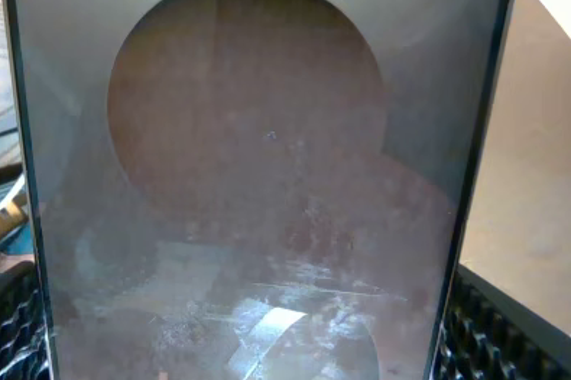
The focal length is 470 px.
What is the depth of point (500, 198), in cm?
83.6
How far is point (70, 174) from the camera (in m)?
0.078
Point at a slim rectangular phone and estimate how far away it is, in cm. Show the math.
Location: (256, 3)
Opposite edges: (20, 121), (484, 121)
Span in the image = 484 - 20 = 464 px
True span ≈ 7.4 cm
Depth = focal length × true span / span in the image = 470 × 7.4 / 464 = 7.5 cm
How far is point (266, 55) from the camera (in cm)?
7.2
